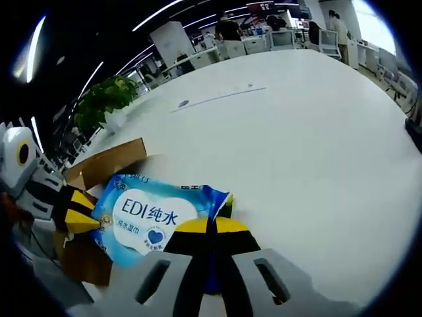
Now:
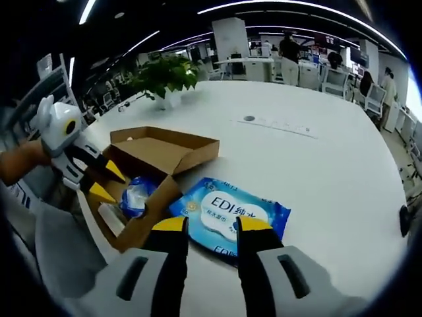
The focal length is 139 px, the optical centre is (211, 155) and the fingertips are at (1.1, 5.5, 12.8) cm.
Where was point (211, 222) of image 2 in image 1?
[124, 237]
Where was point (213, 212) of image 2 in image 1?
[125, 223]
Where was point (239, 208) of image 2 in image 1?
[153, 208]
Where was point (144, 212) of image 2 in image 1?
[74, 237]
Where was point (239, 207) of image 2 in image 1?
[153, 207]
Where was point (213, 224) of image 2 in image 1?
[127, 240]
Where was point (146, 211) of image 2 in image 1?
[74, 236]
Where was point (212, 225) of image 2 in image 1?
[126, 241]
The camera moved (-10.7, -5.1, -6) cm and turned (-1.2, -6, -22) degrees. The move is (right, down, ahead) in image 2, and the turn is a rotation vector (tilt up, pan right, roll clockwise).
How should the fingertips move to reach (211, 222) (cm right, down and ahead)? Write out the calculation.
In image 1: (124, 237)
Lens distortion: too large to triangulate
Estimated depth ≈ 18.7 cm
Right of the camera ≈ -0.1 cm
Down from the camera ≈ 9.7 cm
Offset = (right, down, depth) - fingertips = (-0.1, 9.7, 18.7) - (1.1, 5.5, 12.8) = (-1.2, 4.2, 5.9) cm
If I closed now, would that point be between the fingertips? no
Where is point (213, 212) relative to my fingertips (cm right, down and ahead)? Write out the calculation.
In image 1: (125, 223)
Lens distortion: too large to triangulate
Estimated depth ≈ 20.0 cm
Right of the camera ≈ 0.3 cm
Down from the camera ≈ 8.7 cm
Offset = (right, down, depth) - fingertips = (0.3, 8.7, 20.0) - (1.1, 5.5, 12.8) = (-0.8, 3.2, 7.2) cm
If I closed now, would that point be between the fingertips? no
